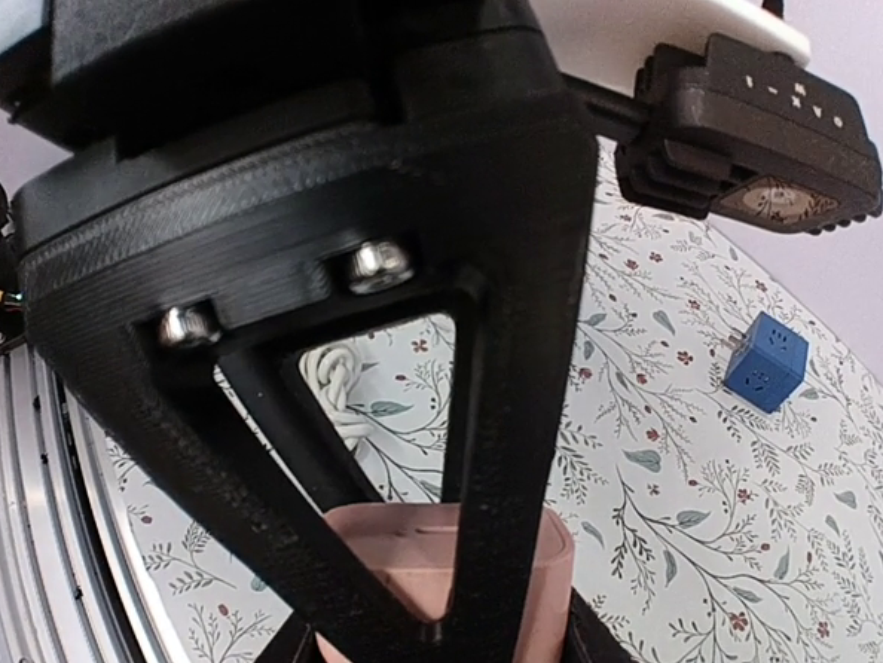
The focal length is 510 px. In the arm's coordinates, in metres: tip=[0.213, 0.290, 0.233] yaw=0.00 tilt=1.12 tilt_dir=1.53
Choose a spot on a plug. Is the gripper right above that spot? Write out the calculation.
Plug: pixel (769, 361)
Where the gripper would land: (439, 612)
Gap right in the picture ≈ 0.304 m
Gap up in the picture ≈ 0.207 m
Picture right, in the arm's axes = (cos(yaw), sin(yaw)) = (cos(0.00), sin(0.00)) = (1.000, 0.000)
Picture up, in the arm's axes = (-sin(yaw), cos(yaw)) = (0.000, 1.000)
Move = gap right * picture right + gap up * picture up = 0.304 * (1.000, 0.000) + 0.207 * (0.000, 1.000) = (0.304, 0.207) m
New position = tip + move = (0.213, 0.290) + (0.304, 0.207) = (0.517, 0.497) m
Distance to move = sqrt(0.304^2 + 0.207^2) = 0.368 m
Lined up (within 0.02 m)? 0.368 >= 0.02, so no
